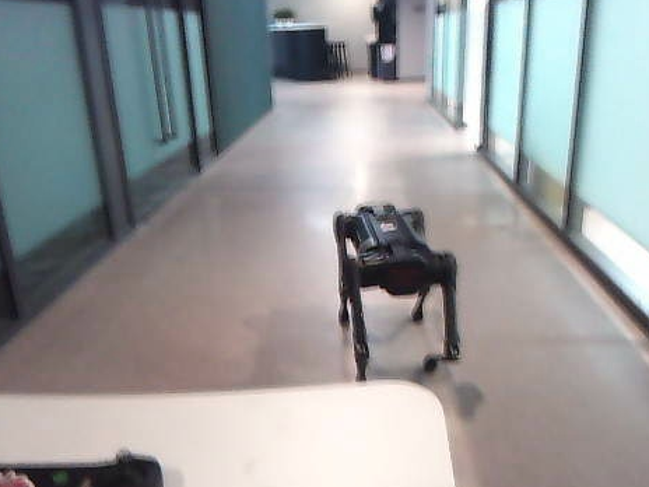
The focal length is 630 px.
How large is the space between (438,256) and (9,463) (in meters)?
1.40

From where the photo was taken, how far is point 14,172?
8.036 ft

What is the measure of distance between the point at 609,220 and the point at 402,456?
2371 mm

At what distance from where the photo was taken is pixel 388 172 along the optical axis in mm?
4715

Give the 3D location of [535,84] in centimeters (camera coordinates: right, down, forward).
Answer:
(119.1, -89.7, 360.2)

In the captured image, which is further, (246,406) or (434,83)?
(434,83)

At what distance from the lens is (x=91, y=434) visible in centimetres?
55.0

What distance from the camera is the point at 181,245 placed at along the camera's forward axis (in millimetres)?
3319

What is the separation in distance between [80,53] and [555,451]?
2.61 m

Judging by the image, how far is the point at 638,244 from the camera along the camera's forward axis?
7.638ft

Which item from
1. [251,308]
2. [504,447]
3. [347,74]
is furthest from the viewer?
[347,74]

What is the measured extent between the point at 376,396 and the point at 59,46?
2701 mm

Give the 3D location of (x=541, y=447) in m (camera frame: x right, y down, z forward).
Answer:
(0.560, 0.524, 1.599)

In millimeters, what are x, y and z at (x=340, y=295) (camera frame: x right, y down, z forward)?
(65, 212, 2554)

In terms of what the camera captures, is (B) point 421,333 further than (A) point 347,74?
No

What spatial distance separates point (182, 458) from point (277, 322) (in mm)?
1895

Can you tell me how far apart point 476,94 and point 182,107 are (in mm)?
2426

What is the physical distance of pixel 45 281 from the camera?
104.54 inches

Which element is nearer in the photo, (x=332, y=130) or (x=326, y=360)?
(x=326, y=360)

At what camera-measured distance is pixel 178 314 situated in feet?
8.25

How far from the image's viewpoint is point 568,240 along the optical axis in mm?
3032

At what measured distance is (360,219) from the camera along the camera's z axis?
84.35 inches

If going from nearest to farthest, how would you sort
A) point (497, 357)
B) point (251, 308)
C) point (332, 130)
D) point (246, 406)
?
point (246, 406)
point (497, 357)
point (251, 308)
point (332, 130)
